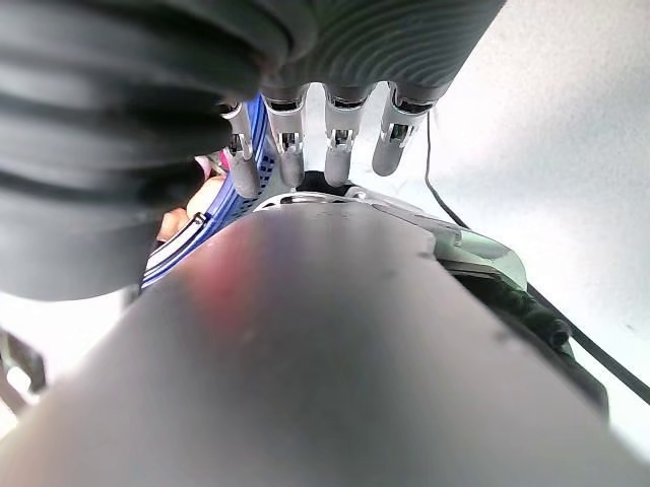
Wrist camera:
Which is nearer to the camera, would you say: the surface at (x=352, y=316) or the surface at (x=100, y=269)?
surface at (x=352, y=316)
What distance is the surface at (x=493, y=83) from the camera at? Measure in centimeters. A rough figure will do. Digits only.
67
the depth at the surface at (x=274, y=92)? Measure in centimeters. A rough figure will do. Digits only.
10
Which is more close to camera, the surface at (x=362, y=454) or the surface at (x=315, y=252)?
surface at (x=362, y=454)
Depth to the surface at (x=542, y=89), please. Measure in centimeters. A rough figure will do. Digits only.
66
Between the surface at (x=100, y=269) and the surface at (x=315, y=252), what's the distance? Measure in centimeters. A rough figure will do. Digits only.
7
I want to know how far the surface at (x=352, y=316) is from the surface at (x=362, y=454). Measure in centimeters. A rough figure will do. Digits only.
3
